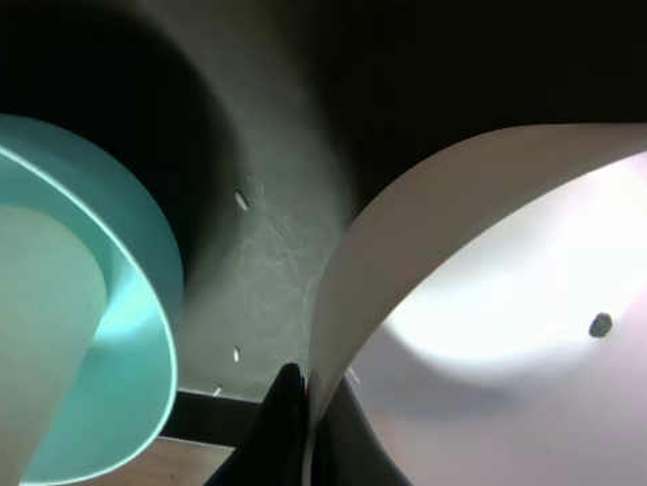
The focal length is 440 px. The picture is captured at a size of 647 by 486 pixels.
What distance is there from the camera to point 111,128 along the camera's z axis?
0.132 metres

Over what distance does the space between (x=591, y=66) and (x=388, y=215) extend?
0.083 m

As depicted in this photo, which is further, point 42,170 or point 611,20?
point 611,20

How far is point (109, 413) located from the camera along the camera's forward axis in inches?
5.71

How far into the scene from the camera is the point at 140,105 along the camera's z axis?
5.06 inches

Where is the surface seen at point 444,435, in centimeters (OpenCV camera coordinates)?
(3.8, 6.0, 13.8)

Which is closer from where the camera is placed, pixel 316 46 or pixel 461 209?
pixel 461 209

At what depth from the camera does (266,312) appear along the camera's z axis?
0.163 metres

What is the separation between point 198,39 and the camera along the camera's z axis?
12.1 centimetres

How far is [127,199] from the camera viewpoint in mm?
115

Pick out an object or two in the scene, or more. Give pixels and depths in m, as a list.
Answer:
- white bowl (551, 270): 0.132 m
- light blue bowl (134, 311): 0.160 m

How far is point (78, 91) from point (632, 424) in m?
0.185

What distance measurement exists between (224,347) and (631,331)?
0.136m

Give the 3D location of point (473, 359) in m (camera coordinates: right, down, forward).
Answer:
(0.048, 0.037, 0.142)

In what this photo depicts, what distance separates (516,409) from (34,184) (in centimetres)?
17.0

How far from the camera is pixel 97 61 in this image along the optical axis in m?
0.123

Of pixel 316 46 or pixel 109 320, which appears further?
pixel 109 320

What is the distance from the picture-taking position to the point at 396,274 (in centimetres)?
7.3
